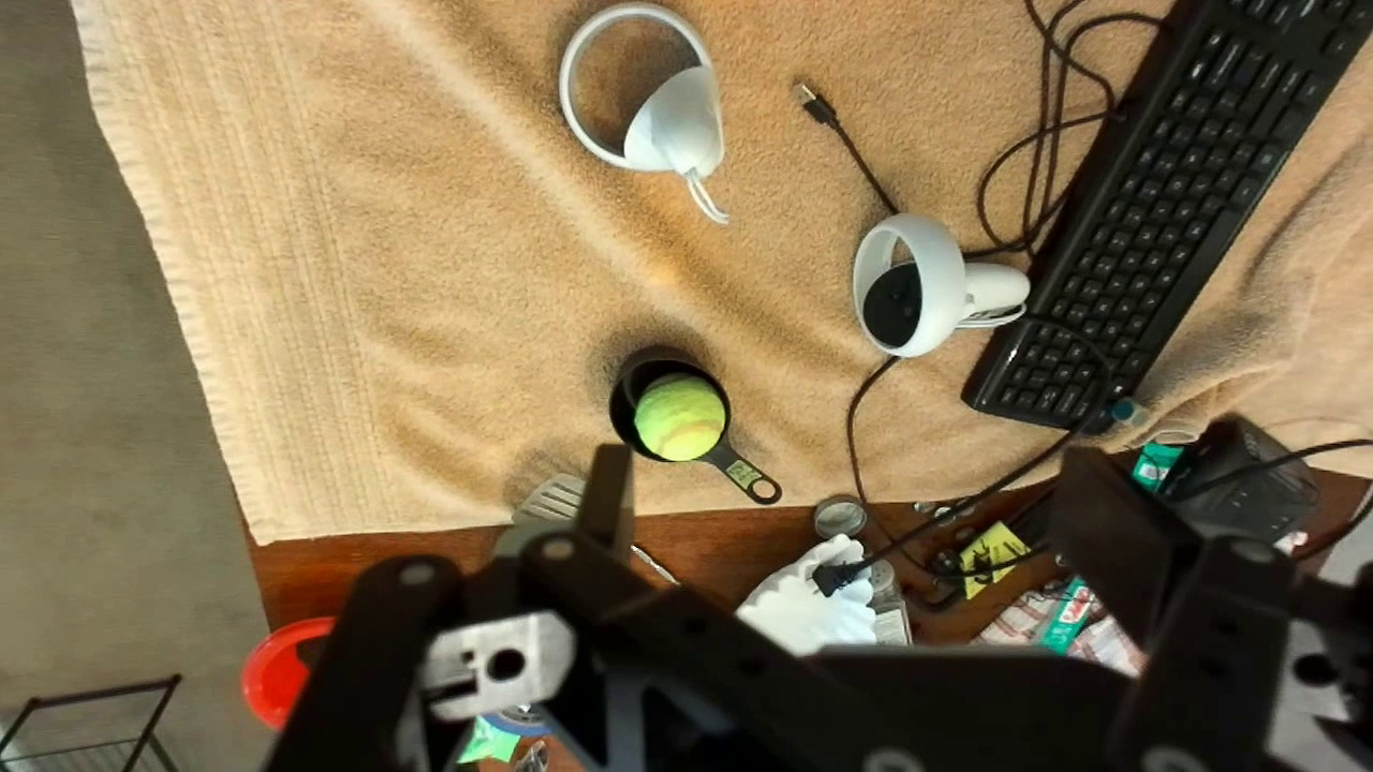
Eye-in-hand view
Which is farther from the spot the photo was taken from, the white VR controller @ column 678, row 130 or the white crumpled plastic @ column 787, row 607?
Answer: the white crumpled plastic
